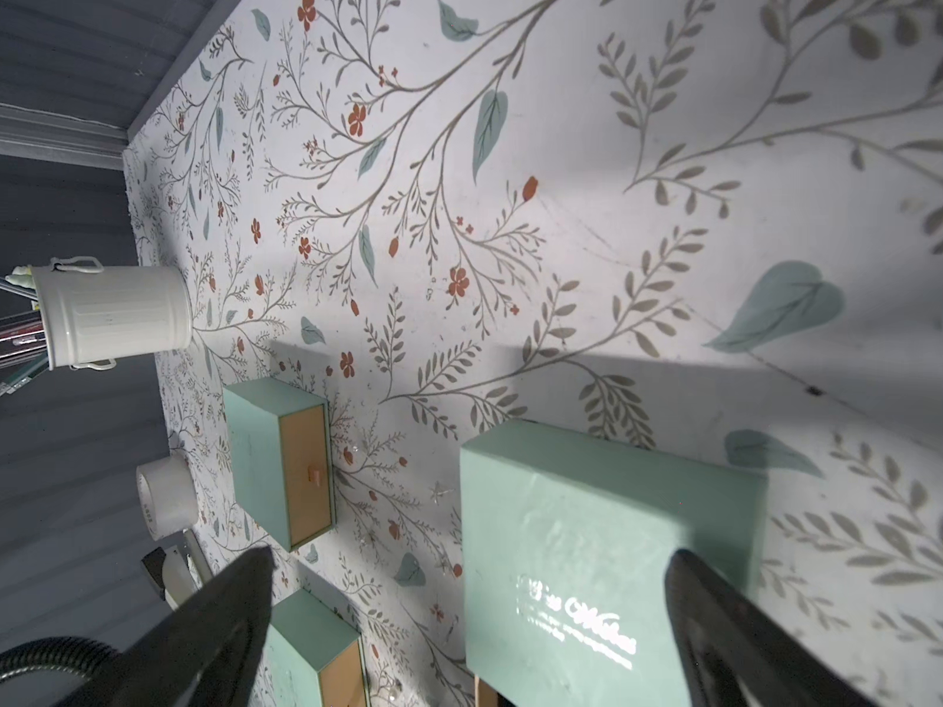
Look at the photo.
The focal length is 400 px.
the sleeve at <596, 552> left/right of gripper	right
